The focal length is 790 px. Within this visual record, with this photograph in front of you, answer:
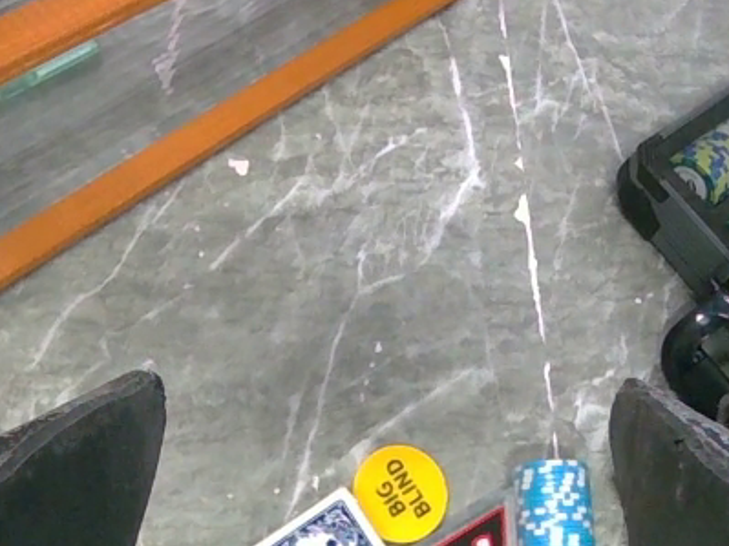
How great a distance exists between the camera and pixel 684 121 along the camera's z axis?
0.489 m

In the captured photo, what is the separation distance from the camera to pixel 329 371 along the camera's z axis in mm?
430

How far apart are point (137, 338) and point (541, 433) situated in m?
0.226

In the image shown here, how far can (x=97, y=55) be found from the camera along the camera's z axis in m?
0.485

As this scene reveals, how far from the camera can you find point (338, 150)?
49.2cm

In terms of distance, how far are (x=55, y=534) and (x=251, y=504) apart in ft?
0.978

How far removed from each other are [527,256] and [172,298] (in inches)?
8.38

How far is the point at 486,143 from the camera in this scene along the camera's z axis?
51.8 centimetres

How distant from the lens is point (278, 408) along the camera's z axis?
41.6cm

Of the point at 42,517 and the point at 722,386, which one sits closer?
the point at 42,517

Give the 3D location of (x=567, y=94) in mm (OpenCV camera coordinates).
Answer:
(143, -126, 550)

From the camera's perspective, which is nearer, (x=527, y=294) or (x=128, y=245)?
(x=128, y=245)

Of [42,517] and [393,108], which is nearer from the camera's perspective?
[42,517]

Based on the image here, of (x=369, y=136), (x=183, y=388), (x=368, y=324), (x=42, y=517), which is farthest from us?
(x=369, y=136)

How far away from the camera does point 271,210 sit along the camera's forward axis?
46.6 cm

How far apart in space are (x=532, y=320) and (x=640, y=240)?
0.338ft

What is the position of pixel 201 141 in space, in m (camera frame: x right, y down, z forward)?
(-0.090, -0.074, 0.452)

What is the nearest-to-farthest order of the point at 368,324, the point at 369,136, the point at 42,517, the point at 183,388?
the point at 42,517
the point at 183,388
the point at 368,324
the point at 369,136

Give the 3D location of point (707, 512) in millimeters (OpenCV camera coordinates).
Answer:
(43, 30, 96)

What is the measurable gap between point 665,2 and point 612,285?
265 mm

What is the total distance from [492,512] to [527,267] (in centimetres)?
15.4

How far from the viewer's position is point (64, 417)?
11.7cm

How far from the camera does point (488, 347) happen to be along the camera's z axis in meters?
0.455
